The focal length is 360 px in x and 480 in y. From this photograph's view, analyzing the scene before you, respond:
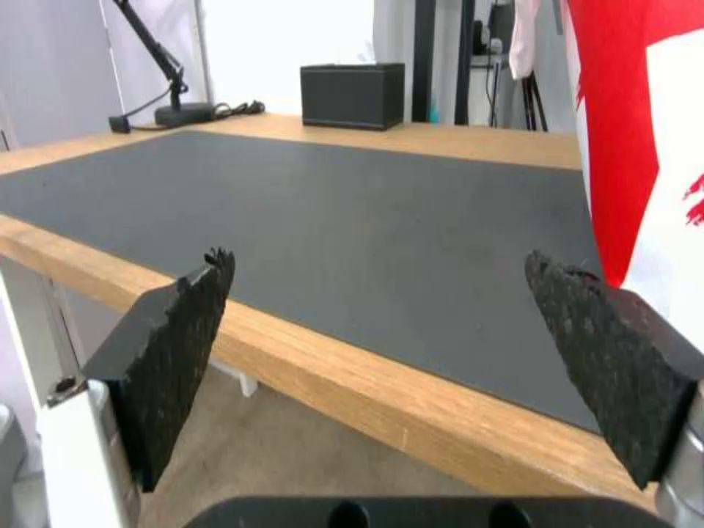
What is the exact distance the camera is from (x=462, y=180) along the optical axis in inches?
20.36

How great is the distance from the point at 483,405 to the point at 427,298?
0.089 m

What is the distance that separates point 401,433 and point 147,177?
0.552 meters

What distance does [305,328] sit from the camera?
0.269m

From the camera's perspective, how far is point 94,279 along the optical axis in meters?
0.351

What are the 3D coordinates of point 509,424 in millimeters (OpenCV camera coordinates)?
(90, 70, 202)

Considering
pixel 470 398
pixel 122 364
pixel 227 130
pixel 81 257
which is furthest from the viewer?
pixel 227 130

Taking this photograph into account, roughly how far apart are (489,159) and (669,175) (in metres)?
0.423

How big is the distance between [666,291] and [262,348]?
248 mm

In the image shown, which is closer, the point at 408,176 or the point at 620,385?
the point at 620,385

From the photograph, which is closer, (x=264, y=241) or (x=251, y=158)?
(x=264, y=241)

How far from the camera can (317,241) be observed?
1.238ft

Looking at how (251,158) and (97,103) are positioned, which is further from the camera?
(97,103)

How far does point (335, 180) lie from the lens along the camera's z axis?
530 millimetres

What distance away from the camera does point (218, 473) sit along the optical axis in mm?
1184

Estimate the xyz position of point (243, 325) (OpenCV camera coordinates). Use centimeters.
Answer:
(-8.3, 3.7, 27.6)

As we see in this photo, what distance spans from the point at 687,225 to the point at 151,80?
1.363 metres

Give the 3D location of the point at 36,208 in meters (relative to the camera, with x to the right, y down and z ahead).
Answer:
(-0.438, -0.054, 0.496)

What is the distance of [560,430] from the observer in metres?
0.197

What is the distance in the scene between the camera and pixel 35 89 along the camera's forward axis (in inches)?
39.15

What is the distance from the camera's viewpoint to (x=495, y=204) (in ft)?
1.453

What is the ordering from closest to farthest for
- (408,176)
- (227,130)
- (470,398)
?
(470,398)
(408,176)
(227,130)

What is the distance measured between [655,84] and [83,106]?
1.404m
